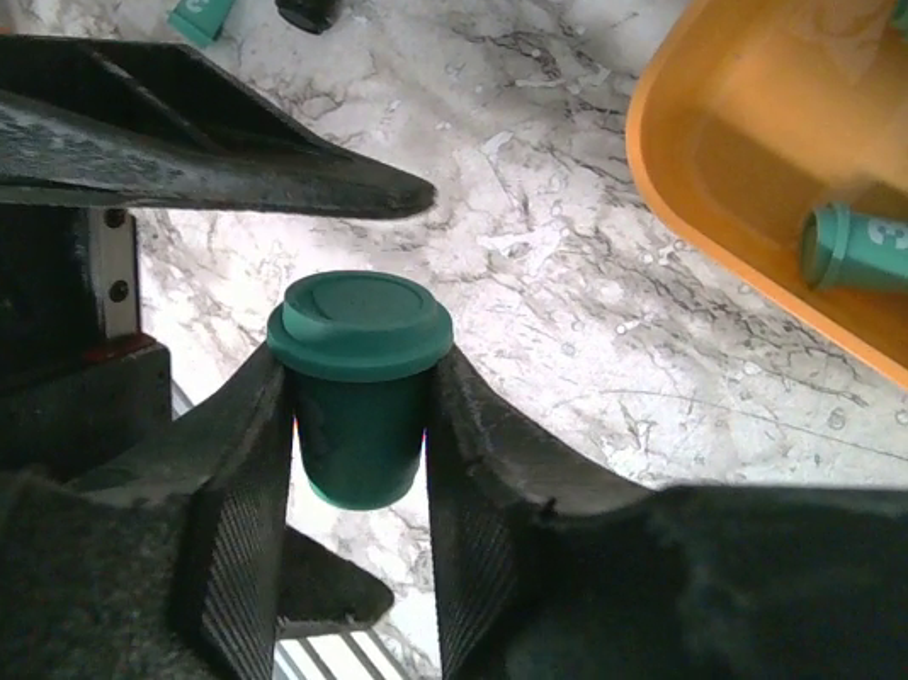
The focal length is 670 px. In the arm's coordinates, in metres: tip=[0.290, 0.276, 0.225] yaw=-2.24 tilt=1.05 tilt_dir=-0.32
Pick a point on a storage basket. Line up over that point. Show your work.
Storage basket: at (776, 121)
Where the gripper would land: (578, 339)
Offset right in the picture ≈ 0.089 m
Offset up in the picture ≈ 0.094 m
Picture right, in the arm's axes = (cos(yaw), sin(yaw)) = (cos(-2.24), sin(-2.24)) = (-0.620, -0.784)
Picture up, in the arm's axes = (-sin(yaw), cos(yaw)) = (0.784, -0.620)
Move = offset right × picture right + offset up × picture up = 0.089 × (-0.620, -0.784) + 0.094 × (0.784, -0.620) = (0.019, -0.128) m
New position = tip + move = (0.290, 0.276) + (0.019, -0.128) = (0.309, 0.148) m
Distance to move = √(0.019² + (-0.128)²) = 0.129 m
Lined up already (within 0.02 m)? 0.129 ≥ 0.02, so no
